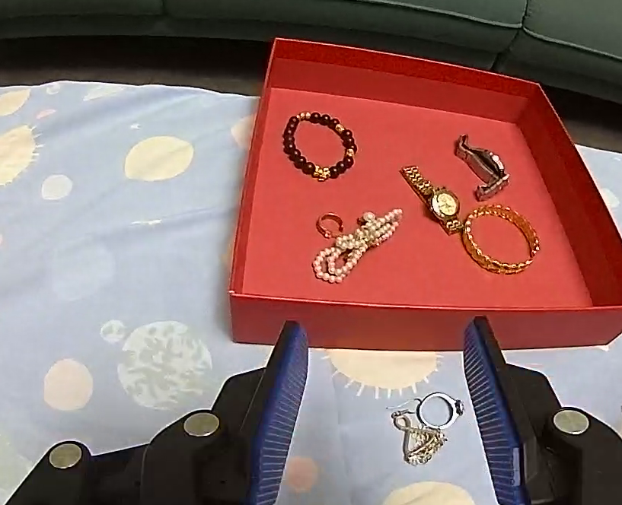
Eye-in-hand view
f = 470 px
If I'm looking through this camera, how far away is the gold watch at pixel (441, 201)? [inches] About 12.3 in.
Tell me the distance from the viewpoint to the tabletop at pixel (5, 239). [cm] It's 26.4 cm away.
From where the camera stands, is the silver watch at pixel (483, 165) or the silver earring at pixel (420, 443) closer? It looks like the silver earring is nearer.
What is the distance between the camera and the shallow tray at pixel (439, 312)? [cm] The shallow tray at pixel (439, 312) sits about 21.8 cm away.
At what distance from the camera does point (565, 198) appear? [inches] 12.9 in.
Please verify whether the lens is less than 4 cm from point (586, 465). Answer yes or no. no
